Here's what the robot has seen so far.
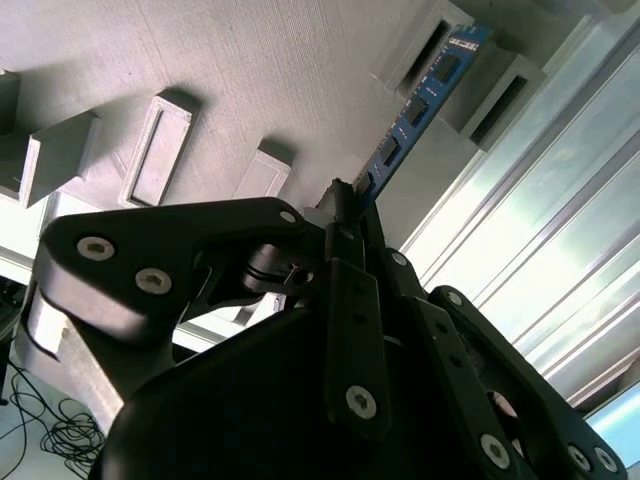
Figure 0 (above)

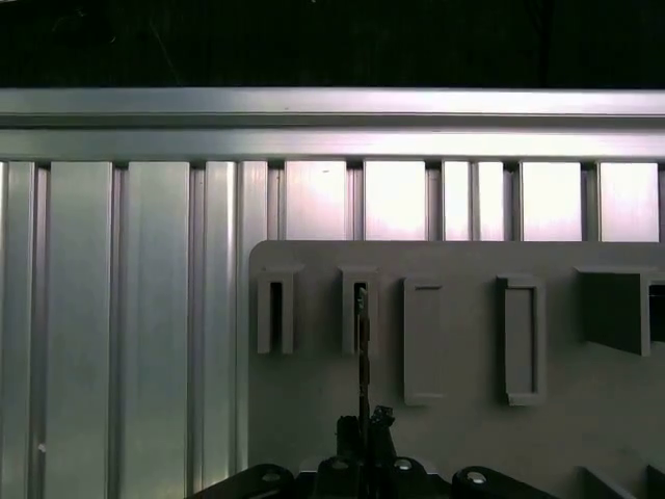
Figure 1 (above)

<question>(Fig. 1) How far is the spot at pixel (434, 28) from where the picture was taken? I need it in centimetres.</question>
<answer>98.9 cm</answer>
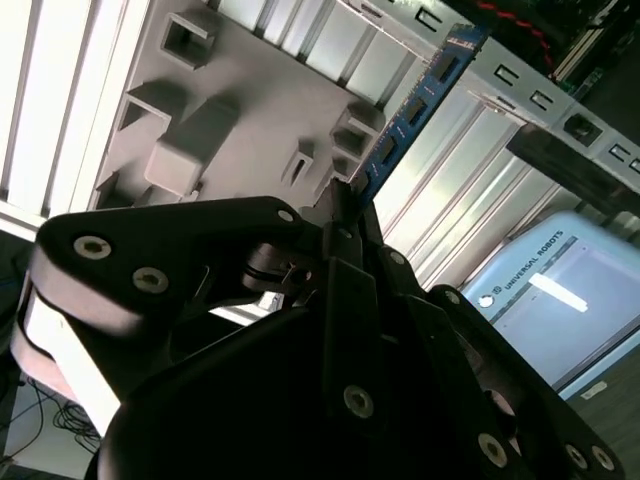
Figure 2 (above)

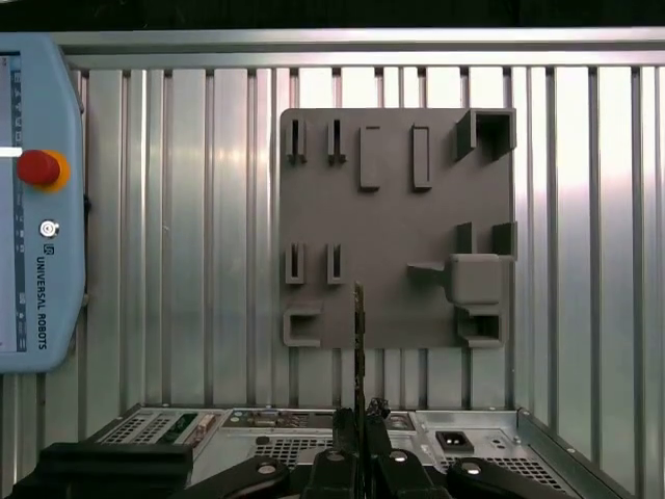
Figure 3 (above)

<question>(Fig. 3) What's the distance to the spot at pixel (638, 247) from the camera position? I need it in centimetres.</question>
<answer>37.4 cm</answer>
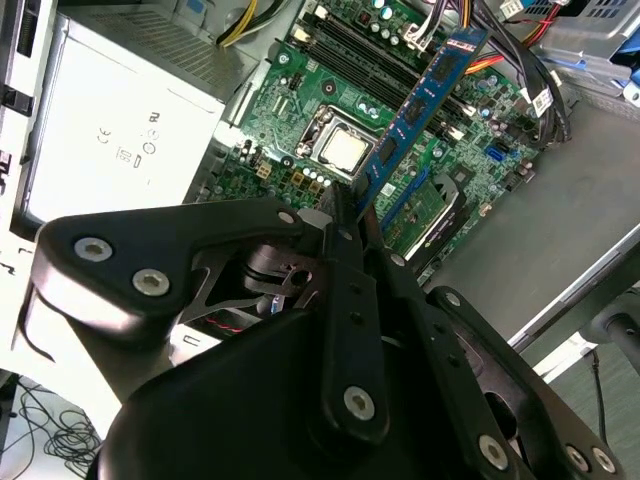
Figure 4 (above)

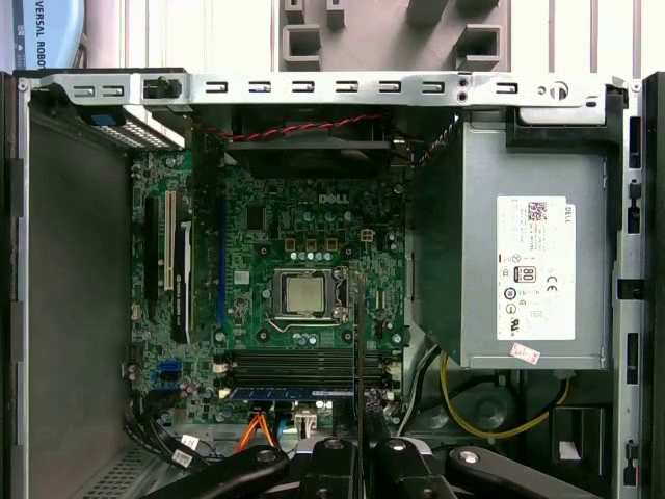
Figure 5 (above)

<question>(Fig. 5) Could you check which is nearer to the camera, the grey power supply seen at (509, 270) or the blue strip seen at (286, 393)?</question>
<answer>the grey power supply</answer>
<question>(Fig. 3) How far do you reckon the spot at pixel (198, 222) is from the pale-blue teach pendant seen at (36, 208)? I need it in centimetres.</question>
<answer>13.4 cm</answer>
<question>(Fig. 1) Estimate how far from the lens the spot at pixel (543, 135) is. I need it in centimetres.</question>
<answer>20.6 cm</answer>
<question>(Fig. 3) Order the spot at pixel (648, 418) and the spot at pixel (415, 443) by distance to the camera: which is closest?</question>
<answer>the spot at pixel (415, 443)</answer>
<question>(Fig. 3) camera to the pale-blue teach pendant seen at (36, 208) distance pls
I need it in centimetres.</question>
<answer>34.8 cm</answer>
